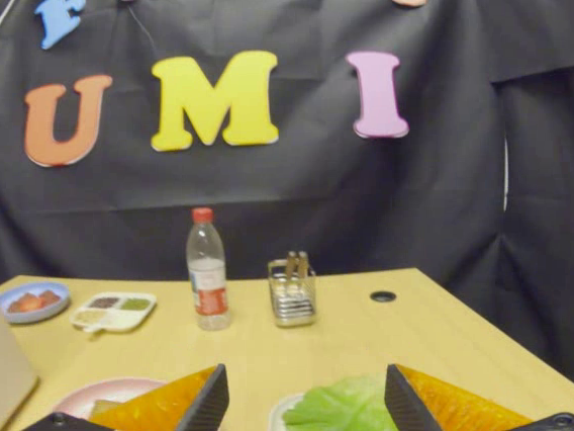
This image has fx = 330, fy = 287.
1. Estimate, in the real 3D scene, the distance from the pink plate @ (109, 394) to the leafy greens @ (340, 421). Answer in millimeters.
281 millimeters
2. What distance is the leafy greens @ (340, 421) from the camera at, in millimeters?
274 millimeters
3. i need the depth for the pink plate @ (109, 394)
Answer in millimeters.
300 millimeters
4. Is the spot at (373, 16) further away from the camera than the wooden table @ (271, 340)?
yes
5. Depth reading at the divided dish @ (114, 312), in millimeters?
544 millimeters
6. what depth is the spot at (429, 219) at
Answer in millimeters.
915 millimeters
